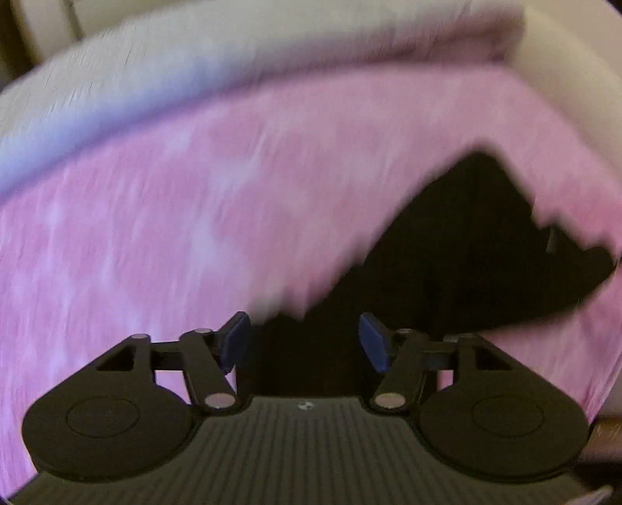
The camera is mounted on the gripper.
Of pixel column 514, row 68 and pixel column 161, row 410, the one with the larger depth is pixel column 514, row 68.
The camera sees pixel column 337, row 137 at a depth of 0.403m.
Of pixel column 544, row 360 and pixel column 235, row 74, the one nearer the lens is pixel column 544, row 360.
